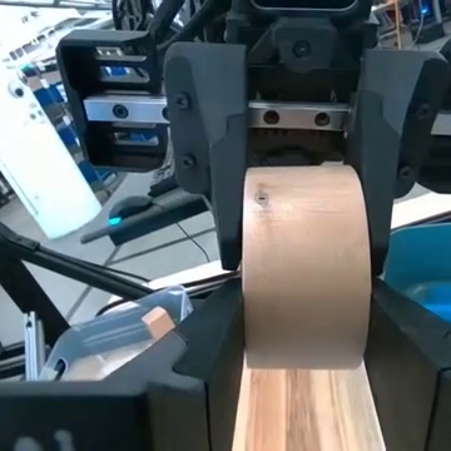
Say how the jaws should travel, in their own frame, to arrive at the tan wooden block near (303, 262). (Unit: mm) right: 1, up: 14, back: 6
